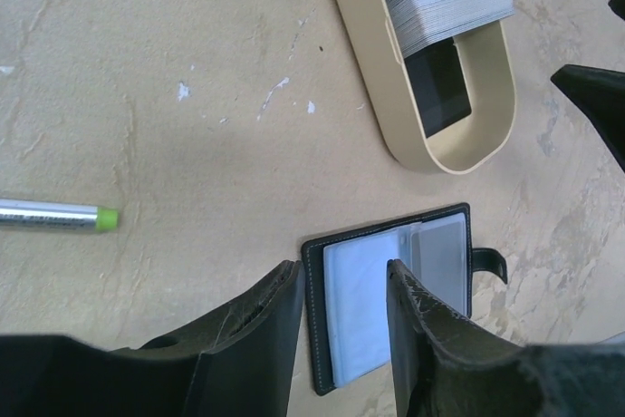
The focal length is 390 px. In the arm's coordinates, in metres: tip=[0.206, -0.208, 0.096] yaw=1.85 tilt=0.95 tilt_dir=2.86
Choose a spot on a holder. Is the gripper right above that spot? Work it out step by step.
Holder: at (359, 309)
Going straight down, the gripper lands at: (256, 237)
Offset right in the image ≈ 0.068 m
Offset up in the image ≈ -0.054 m
Image right, in the arm's axes = (cos(yaw), sin(yaw)) = (cos(1.85), sin(1.85)) = (-0.276, 0.961)
Image up, in the arm's axes = (-sin(yaw), cos(yaw)) = (-0.961, -0.276)
Move = offset right × image right + offset up × image up = 0.068 × (-0.276, 0.961) + (-0.054) × (-0.961, -0.276) = (0.033, 0.080) m
Goal = tip + move = (0.206, -0.208) + (0.033, 0.080) = (0.239, -0.128) m
Length of the move = √(0.033² + 0.080²) = 0.087 m
Lined up (within 0.02 m)? 0.087 ≥ 0.02, so no
